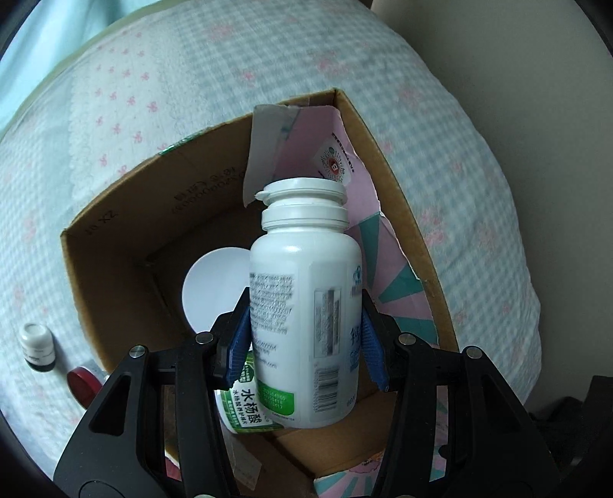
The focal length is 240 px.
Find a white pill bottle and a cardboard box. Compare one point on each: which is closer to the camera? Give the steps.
White pill bottle: pixel (305, 268), depth ≈ 8.1 cm
Cardboard box: pixel (133, 246), depth ≈ 13.5 cm
Comparison: 8.1 < 13.5
Closer to the camera: white pill bottle
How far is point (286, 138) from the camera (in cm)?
11.7
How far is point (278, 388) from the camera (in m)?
0.08
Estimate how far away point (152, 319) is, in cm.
13.8
